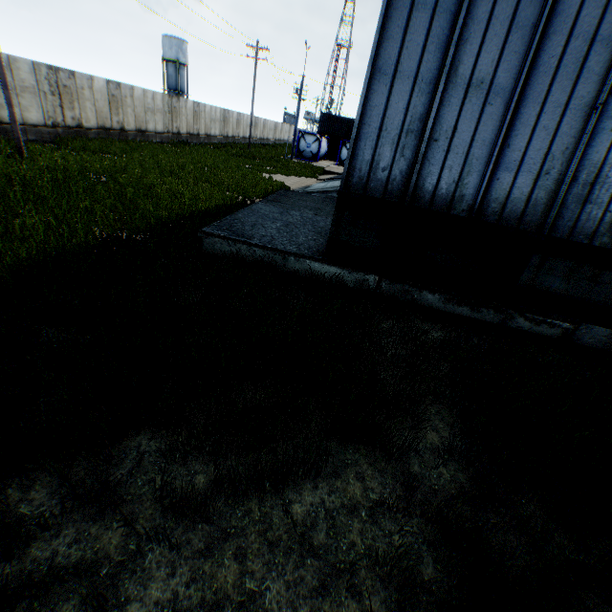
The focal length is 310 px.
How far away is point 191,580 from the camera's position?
7.84 feet

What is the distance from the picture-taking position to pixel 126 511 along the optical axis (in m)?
2.71

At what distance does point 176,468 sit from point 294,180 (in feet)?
72.0

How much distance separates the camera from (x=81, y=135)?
19.0 m

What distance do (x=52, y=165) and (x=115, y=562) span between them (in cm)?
1359

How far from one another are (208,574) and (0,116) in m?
21.7

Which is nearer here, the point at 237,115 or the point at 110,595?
the point at 110,595

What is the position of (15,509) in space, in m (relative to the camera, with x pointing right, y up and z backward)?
(-2.45, -1.71, -2.58)

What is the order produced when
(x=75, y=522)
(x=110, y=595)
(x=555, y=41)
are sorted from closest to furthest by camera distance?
(x=110, y=595), (x=75, y=522), (x=555, y=41)

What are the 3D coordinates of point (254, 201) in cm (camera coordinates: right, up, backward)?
(-222, 455, -1329)

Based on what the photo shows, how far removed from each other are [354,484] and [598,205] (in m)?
7.17

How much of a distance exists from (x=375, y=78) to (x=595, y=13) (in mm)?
3832

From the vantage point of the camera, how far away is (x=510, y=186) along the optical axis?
20.5 ft

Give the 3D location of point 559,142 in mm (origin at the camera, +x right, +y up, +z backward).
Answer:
(4923, 3161, -5934)

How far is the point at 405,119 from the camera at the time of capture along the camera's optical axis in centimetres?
620

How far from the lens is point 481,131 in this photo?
6.07 meters

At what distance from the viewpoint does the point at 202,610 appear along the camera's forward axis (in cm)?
226

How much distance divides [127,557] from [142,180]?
44.4ft

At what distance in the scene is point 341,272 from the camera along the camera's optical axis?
7.13 meters

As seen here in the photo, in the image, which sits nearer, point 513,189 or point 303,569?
point 303,569

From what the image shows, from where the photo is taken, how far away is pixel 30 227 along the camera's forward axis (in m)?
6.38

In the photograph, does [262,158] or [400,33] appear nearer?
[400,33]

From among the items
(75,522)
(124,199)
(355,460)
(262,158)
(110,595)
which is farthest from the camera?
(262,158)
